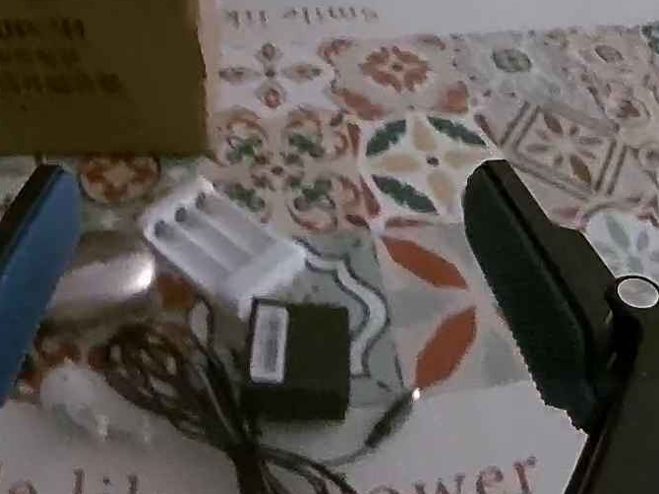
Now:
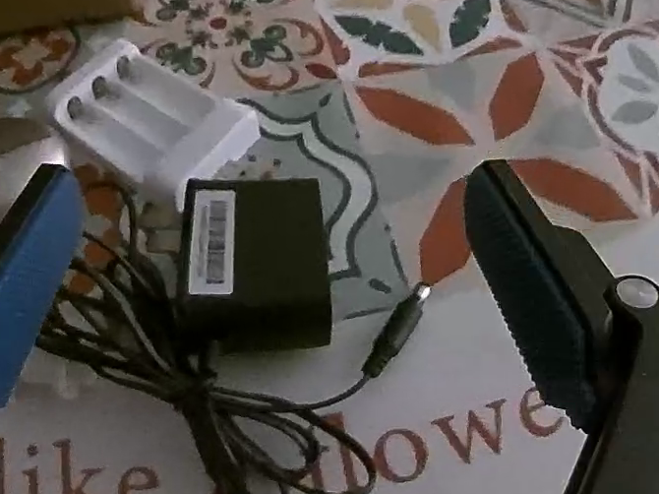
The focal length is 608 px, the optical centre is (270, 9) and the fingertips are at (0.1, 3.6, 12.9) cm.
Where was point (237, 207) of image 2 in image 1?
[288, 319]
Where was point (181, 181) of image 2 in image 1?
[245, 296]
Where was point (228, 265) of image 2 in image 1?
[280, 360]
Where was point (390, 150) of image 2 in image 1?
[403, 287]
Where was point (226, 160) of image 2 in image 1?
[279, 284]
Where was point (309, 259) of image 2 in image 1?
[336, 358]
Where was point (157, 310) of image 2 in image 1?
[223, 386]
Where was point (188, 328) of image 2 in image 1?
[244, 401]
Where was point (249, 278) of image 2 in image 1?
[292, 370]
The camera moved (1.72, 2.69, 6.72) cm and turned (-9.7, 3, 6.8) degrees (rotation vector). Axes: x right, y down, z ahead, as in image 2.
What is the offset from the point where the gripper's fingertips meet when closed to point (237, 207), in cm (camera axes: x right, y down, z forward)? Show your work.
Same point in image 1: (288, 319)
Lens distortion: too large to triangulate
Depth ≈ 16.8 cm
Right of the camera ≈ -0.9 cm
Down from the camera ≈ 5.7 cm
Offset = (right, down, depth) - fingertips = (-0.9, 5.7, 16.8) - (0.1, 3.6, 12.9) = (-1.0, 2.1, 3.9) cm
Is that point where the fingertips would close? no
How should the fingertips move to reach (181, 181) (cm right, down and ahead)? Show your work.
Same point in image 1: (245, 296)
Lens distortion: large, but it has little effect on this depth
Without the rotation = (245, 296) rotated by (9.7, -3, -6.8) degrees = (242, 182)
Parallax in x = 242 - 181 = 61 px
Pixels from centre = 242 - 270 = -28 px
Depth = (focal length · move right - pixels from centre · move ahead) / parallax = (608 · 1.72 - (-28) · 6.72) / 61 = (1045.76 - (-188.16)) / 61 = 1233.92 / 61 = 20.2 cm
Right of the camera ≈ -3.1 cm
Down from the camera ≈ 5.9 cm
Offset = (right, down, depth) - fingertips = (-3.1, 5.9, 20.2) - (0.1, 3.6, 12.9) = (-3.2, 2.3, 7.3) cm
Is that point where the fingertips would close? no
